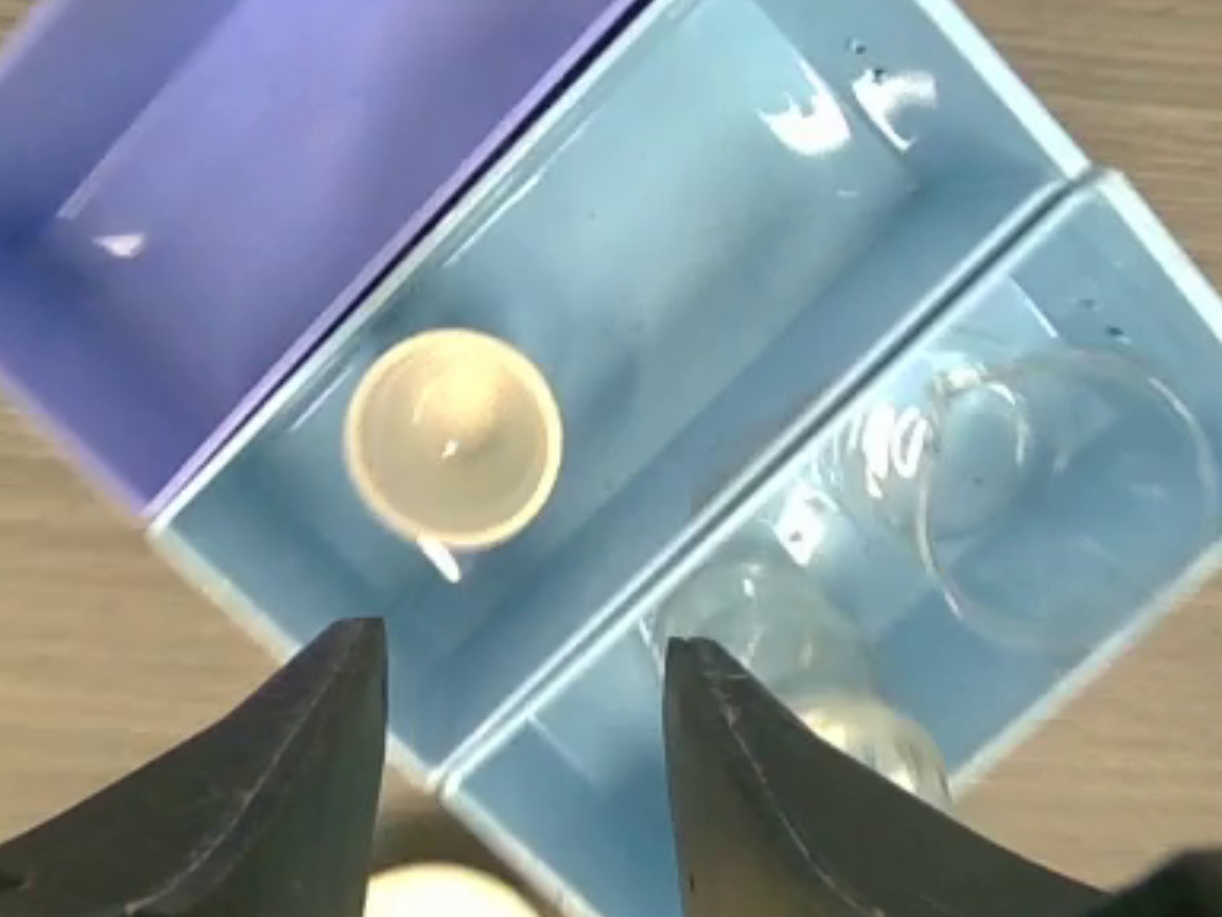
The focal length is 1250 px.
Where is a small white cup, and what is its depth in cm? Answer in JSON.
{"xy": [456, 434], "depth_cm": 26.4}
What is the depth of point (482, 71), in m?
0.280
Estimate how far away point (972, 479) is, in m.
0.278
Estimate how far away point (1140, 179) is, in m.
0.289
